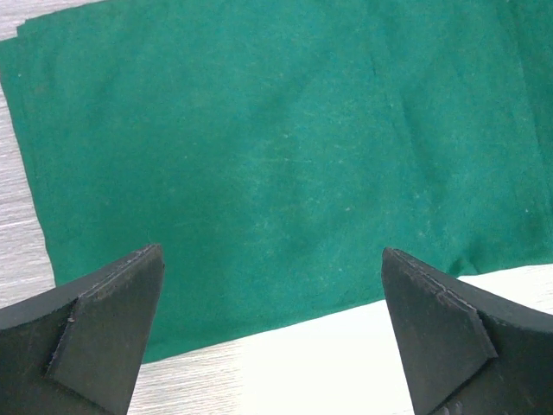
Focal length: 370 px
The estimated depth of the cloth seen at (300, 156) from the camera is 30.1 centimeters.
The range from the camera to the spot at (507, 169) is 27.8 centimeters.
The depth of the spot at (268, 360) is 29.4 centimeters.
Between the spot at (173, 332) and the spot at (116, 315), the one lying at greater depth is the spot at (173, 332).
The spot at (320, 230) is at a depth of 29.9 centimeters.
The camera sees the spot at (303, 209) at a depth of 29.9 centimeters.
The distance between the lens and the spot at (16, 94) is 30.5 centimeters.
